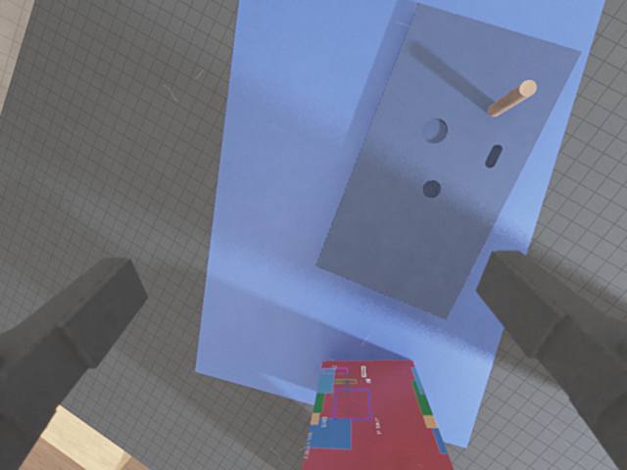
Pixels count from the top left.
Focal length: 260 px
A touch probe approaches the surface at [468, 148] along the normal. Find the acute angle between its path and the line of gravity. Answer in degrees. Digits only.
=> 0
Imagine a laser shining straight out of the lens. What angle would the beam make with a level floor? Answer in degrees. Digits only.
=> 79
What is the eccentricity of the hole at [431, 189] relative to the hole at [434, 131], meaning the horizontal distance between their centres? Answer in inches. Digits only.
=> 2
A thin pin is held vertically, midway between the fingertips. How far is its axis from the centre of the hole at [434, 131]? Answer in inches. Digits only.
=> 4
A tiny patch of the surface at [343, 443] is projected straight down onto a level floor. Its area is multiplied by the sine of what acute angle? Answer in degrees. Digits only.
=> 0
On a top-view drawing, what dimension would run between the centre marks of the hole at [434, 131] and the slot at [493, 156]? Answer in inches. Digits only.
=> 2
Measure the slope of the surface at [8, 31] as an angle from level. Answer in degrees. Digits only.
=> 90
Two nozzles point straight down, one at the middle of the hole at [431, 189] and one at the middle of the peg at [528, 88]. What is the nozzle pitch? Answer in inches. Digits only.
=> 3
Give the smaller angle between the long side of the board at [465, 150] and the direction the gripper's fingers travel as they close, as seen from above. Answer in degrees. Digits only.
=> 68
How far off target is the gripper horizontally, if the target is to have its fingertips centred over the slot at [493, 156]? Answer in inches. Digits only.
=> 5
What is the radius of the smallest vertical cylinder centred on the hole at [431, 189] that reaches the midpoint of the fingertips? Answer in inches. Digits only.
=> 3
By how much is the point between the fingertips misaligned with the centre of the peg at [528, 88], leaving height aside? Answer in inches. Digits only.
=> 6
